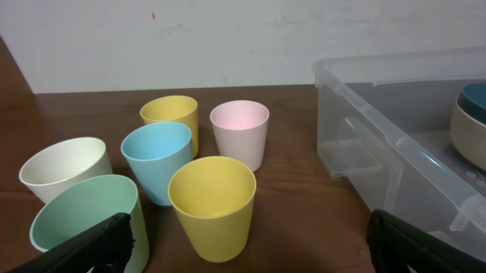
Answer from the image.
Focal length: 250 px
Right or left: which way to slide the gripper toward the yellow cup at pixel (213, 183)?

Left

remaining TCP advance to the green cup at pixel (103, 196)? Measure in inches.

About 4.4 in

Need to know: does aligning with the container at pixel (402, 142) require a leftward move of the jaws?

No

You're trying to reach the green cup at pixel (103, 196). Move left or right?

Left

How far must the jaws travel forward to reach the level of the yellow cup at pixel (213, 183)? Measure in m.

About 0.135 m

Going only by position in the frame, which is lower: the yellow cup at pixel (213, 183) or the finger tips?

The finger tips

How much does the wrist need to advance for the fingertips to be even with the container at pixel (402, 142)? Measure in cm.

About 8.9 cm

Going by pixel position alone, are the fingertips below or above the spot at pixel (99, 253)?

Above

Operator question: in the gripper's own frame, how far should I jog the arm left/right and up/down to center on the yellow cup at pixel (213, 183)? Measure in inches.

1.2 in to the left / 3.2 in down

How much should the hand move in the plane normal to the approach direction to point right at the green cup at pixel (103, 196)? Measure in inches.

5.3 in to the left / 3.2 in down

